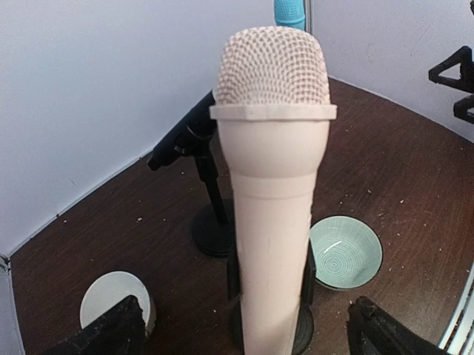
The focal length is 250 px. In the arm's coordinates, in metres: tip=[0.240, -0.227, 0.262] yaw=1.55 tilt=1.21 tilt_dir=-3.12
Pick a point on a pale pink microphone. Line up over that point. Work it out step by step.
Pale pink microphone: pixel (274, 111)
Spot straight below the gripper: (254, 331)
Offset right in the image ≈ 0.017 m
Offset up in the image ≈ 0.043 m
Image right, in the arm's axes = (cos(yaw), sin(yaw)) = (cos(1.55), sin(1.55)) = (0.021, 1.000)
Image up, in the arm's axes = (-sin(yaw), cos(yaw)) = (-1.000, 0.021)
Move = offset right * image right + offset up * image up = 0.017 * (0.021, 1.000) + 0.043 * (-1.000, 0.021) = (-0.043, 0.018) m
Target = tip + move = (0.240, -0.227) + (-0.043, 0.018) = (0.197, -0.209) m
Distance to move = sqrt((-0.043)^2 + 0.018^2) = 0.047 m
Already lined up (within 0.02 m)? 0.047 >= 0.02, so no
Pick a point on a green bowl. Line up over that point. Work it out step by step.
Green bowl: pixel (348, 251)
Spot straight below the gripper: (254, 331)
Offset right in the image ≈ 0.127 m
Offset up in the image ≈ 0.143 m
Image right, in the arm's axes = (cos(yaw), sin(yaw)) = (cos(1.55), sin(1.55)) = (0.021, 1.000)
Image up, in the arm's axes = (-sin(yaw), cos(yaw)) = (-1.000, 0.021)
Move = offset right * image right + offset up * image up = 0.127 * (0.021, 1.000) + 0.143 * (-1.000, 0.021) = (-0.140, 0.130) m
Target = tip + move = (0.240, -0.227) + (-0.140, 0.130) = (0.100, -0.097) m
Distance to move = sqrt((-0.140)^2 + 0.130^2) = 0.191 m
Already lined up (within 0.02 m)? 0.191 >= 0.02, so no
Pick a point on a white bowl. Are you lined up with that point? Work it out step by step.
White bowl: pixel (115, 285)
Spot straight below the gripper: (254, 331)
Offset right in the image ≈ -0.215 m
Offset up in the image ≈ 0.086 m
Image right, in the arm's axes = (cos(yaw), sin(yaw)) = (cos(1.55), sin(1.55)) = (0.021, 1.000)
Image up, in the arm's axes = (-sin(yaw), cos(yaw)) = (-1.000, 0.021)
Move = offset right * image right + offset up * image up = -0.215 * (0.021, 1.000) + 0.086 * (-1.000, 0.021) = (-0.091, -0.213) m
Target = tip + move = (0.240, -0.227) + (-0.091, -0.213) = (0.149, -0.440) m
Distance to move = sqrt((-0.091)^2 + (-0.213)^2) = 0.232 m
Lined up (within 0.02 m)? 0.232 >= 0.02, so no
